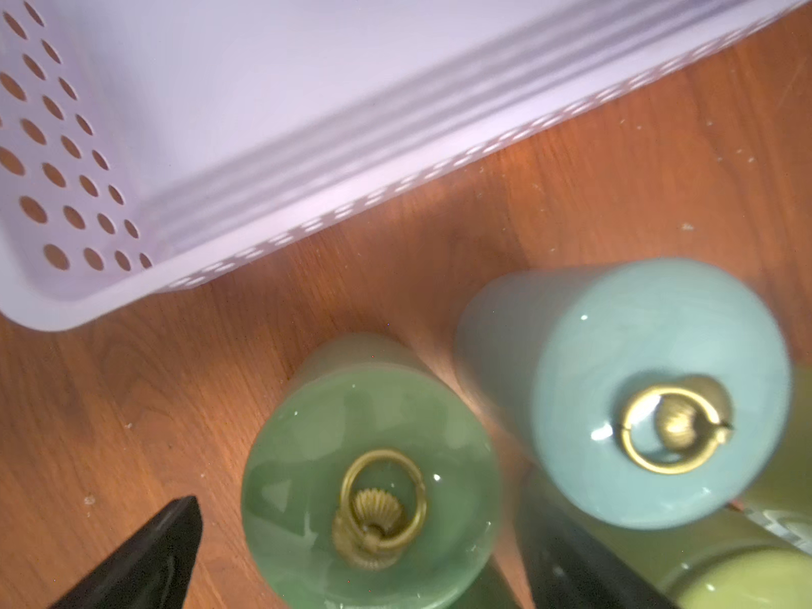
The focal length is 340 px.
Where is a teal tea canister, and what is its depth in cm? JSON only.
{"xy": [630, 362], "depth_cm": 9.4}
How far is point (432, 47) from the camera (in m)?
0.171
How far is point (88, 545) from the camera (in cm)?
18.7
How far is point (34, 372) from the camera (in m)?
0.178
